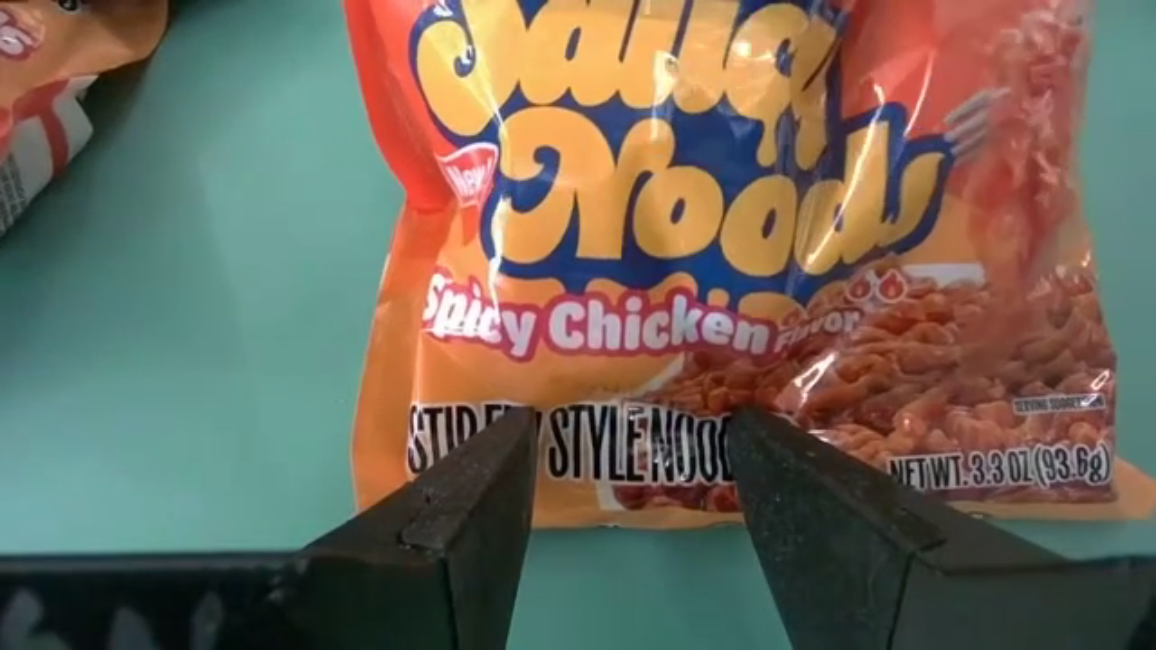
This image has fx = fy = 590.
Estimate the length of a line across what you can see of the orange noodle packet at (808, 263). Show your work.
True size ≈ 13.9 cm
Endpoints: (389, 263), (1091, 263)
Size in the image = 1091 − 389 = 702 px
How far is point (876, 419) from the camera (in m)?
0.108
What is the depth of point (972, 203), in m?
0.106
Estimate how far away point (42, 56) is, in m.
0.139
